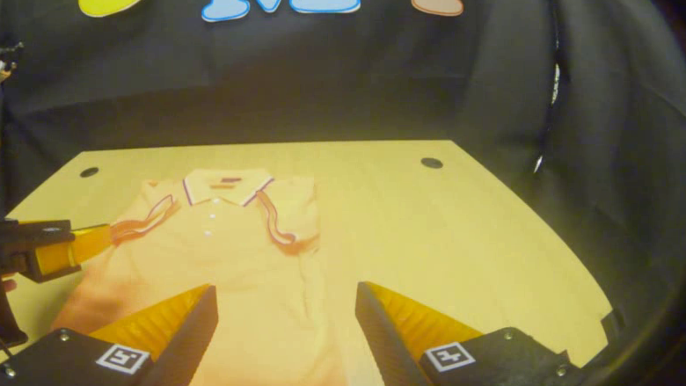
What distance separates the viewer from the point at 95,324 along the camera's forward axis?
189 millimetres

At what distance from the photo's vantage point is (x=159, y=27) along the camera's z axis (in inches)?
17.07

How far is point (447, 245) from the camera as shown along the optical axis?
1.284 feet

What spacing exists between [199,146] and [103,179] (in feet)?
0.864

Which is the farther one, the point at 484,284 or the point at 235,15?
the point at 235,15

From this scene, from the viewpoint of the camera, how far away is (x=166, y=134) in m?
0.593

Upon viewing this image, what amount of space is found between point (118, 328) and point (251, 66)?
61.3 cm

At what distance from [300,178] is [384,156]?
0.737ft

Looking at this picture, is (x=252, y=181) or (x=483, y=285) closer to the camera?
(x=483, y=285)

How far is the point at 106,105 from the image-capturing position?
500 mm

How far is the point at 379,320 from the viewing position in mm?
112

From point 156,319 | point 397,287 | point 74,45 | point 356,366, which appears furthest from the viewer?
point 74,45

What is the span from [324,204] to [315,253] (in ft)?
0.416

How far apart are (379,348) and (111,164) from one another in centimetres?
71.3

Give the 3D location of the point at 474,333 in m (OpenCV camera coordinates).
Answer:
(0.056, 0.063, 0.090)

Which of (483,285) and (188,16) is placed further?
(188,16)

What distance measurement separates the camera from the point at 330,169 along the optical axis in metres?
0.582

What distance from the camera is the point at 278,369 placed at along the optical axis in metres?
0.214

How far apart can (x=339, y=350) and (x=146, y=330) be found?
0.215m

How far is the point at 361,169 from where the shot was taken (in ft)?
1.938

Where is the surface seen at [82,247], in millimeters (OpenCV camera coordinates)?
(-250, 70, 184)

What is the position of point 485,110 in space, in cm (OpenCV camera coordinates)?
(39.8, -23.9, 66.9)

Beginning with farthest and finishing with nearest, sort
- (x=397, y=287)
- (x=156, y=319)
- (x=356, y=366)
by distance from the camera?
(x=397, y=287) → (x=356, y=366) → (x=156, y=319)
